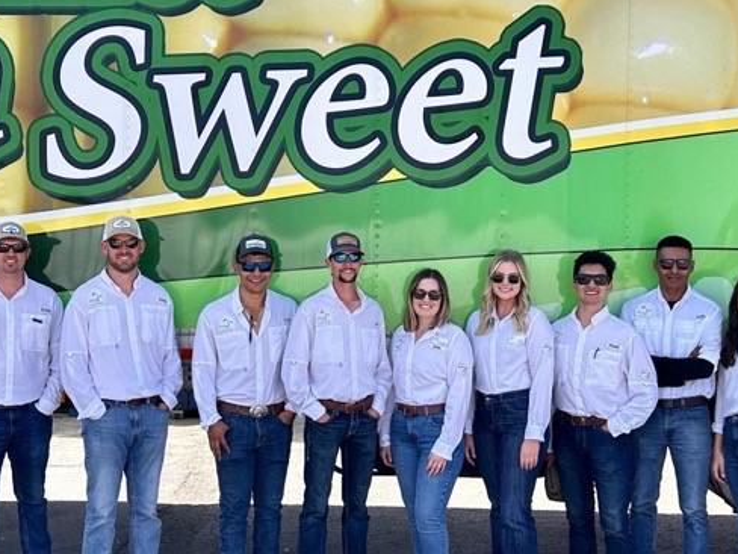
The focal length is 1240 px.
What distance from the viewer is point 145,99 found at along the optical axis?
516cm

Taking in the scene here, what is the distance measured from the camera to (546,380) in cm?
504

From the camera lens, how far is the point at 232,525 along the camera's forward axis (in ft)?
17.0

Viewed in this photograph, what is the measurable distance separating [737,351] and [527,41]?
1.53 metres

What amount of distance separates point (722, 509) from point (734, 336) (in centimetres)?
277

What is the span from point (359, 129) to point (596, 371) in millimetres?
1395

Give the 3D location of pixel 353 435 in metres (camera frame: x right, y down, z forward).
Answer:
(-0.07, 0.66, 5.18)

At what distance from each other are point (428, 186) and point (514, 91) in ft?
1.75

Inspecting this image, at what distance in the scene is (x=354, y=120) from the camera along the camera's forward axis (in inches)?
204

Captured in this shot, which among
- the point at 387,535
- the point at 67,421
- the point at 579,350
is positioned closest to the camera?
the point at 579,350

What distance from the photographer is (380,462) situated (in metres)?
5.42

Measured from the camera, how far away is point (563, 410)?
16.9 ft

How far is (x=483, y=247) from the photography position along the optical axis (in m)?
5.24

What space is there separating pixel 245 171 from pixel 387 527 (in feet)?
8.15

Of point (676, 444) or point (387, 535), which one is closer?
point (676, 444)

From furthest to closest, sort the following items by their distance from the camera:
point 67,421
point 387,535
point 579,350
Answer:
point 67,421 → point 387,535 → point 579,350

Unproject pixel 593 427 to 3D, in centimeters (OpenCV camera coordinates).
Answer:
(92, 62, 510)

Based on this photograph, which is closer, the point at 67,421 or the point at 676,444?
the point at 676,444

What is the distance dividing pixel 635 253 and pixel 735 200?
46 centimetres

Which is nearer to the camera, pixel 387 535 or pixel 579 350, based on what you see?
pixel 579 350

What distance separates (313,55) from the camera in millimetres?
5158

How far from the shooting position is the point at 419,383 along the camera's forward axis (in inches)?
199

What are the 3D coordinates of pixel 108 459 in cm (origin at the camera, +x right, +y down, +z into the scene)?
(-110, 77, 517)
